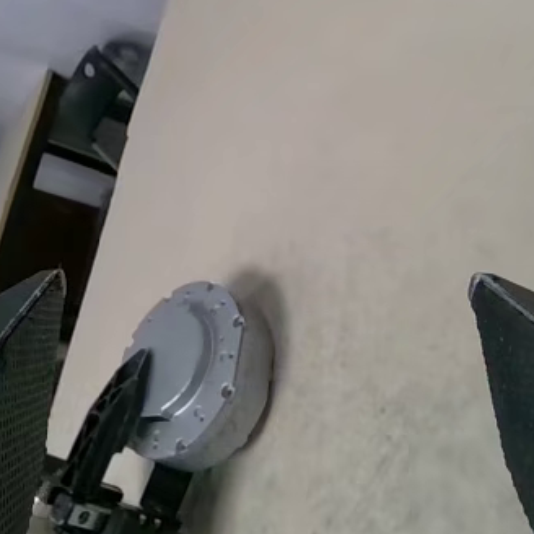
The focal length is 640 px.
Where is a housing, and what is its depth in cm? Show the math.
Pixel: (196, 363)
Edges: (178, 467), (214, 284)
Span in pixels = sqrt((214 - 178)^2 + (467 - 284)^2) = 187 px
Real span: about 9.3 cm
Distance = focal length * real span / span in pixels = 640 * 9.3 / 187 = 31.8 cm
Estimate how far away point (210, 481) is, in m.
0.327
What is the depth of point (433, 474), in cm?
21.3
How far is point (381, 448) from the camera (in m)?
0.238
